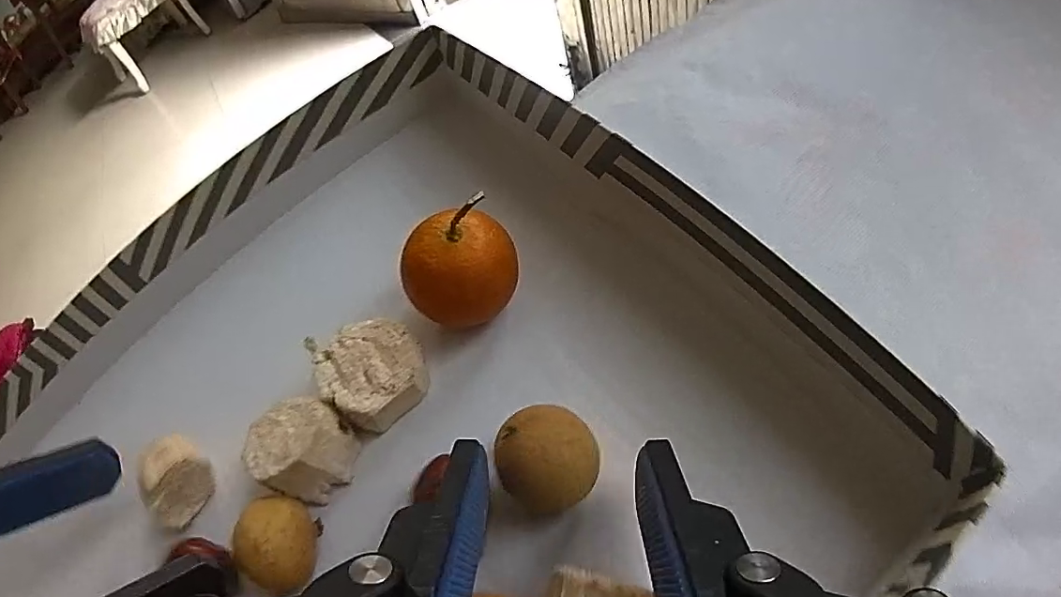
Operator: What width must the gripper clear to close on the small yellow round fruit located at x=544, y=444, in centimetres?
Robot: 2.4 centimeters
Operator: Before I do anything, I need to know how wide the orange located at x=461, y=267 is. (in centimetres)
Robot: 3.1 centimeters
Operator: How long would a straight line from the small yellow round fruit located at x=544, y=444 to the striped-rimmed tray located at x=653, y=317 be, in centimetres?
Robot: 5.2 centimeters
